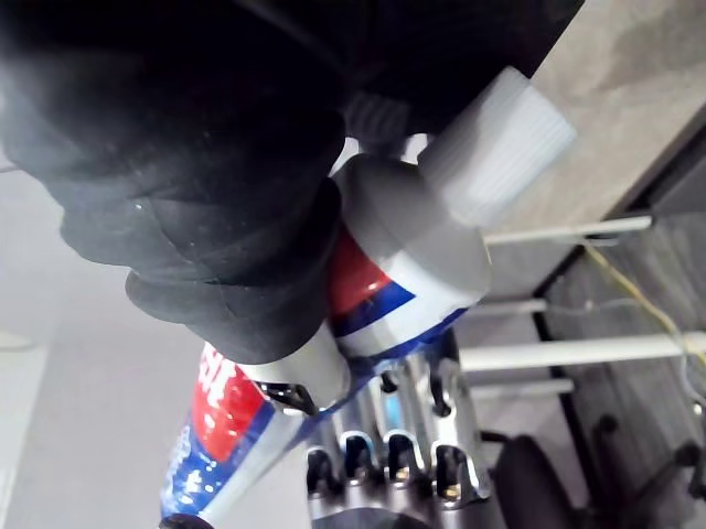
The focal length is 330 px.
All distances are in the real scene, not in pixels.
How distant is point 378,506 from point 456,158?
147 mm

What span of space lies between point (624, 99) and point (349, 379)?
28.0cm

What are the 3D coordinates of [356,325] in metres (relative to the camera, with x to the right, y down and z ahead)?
(0.004, 0.013, 0.090)

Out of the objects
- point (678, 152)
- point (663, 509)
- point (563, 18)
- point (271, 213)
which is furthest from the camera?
point (663, 509)

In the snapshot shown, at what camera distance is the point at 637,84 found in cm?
21.9

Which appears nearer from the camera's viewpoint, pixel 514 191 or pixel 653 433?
pixel 514 191

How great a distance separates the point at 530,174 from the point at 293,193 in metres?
0.059

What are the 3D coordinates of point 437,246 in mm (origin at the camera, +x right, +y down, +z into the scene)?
(22, -7, 77)

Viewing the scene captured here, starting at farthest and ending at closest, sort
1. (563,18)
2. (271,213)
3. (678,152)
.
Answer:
(678,152), (563,18), (271,213)

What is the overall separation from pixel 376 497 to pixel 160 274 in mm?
137

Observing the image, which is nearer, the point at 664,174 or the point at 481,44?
the point at 481,44

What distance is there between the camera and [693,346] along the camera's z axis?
2.811 ft

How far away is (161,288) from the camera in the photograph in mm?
70

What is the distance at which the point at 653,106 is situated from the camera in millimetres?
237

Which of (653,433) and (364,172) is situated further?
(653,433)

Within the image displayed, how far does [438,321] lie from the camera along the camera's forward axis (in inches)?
3.46

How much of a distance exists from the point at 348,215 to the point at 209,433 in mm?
100

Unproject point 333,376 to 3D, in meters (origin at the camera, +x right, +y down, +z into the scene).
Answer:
(-0.003, 0.029, 0.098)

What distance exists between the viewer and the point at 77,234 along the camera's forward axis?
0.061 m

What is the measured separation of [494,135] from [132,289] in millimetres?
85

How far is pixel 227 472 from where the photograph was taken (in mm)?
127

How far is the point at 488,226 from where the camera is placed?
0.279 ft

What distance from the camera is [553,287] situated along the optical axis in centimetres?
151.2
